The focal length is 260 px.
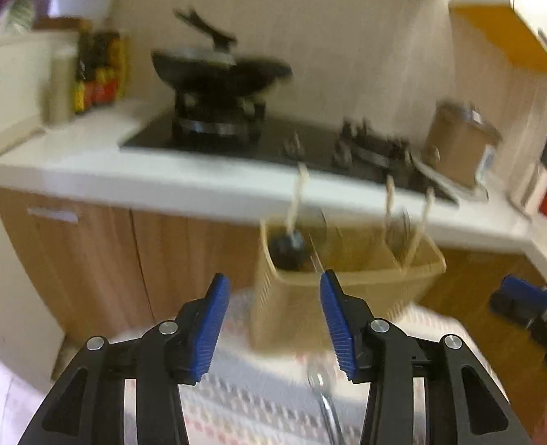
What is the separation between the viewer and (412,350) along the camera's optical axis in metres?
0.063

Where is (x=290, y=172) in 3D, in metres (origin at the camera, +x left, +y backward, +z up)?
(-0.027, -0.403, 0.080)

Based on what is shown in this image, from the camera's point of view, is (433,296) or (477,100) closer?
(433,296)

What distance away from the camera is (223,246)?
394 millimetres

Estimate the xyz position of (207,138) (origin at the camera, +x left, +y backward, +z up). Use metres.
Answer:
(0.126, -0.455, 0.159)

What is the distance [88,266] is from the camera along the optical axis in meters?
0.411

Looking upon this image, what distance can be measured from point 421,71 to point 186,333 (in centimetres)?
109.3

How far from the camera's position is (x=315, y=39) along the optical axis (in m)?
0.683

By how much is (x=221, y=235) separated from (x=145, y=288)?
22.5 centimetres

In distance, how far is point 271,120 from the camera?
68.6 cm

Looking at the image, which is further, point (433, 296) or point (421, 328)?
point (433, 296)

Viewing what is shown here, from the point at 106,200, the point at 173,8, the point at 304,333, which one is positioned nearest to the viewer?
the point at 304,333

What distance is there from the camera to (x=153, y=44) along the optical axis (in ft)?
2.077

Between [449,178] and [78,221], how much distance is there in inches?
37.89

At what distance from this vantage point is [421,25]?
622 millimetres

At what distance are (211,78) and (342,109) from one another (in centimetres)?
58.0

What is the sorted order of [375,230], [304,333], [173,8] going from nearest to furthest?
[304,333]
[375,230]
[173,8]

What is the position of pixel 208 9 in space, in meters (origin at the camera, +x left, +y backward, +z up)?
(0.214, -0.590, 0.687)

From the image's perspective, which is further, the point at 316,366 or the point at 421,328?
the point at 421,328

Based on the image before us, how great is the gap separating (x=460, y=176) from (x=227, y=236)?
28.58 inches

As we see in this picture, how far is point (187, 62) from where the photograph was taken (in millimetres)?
382

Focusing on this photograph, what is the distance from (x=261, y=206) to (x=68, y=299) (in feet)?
1.895

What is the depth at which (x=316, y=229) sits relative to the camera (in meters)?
0.242
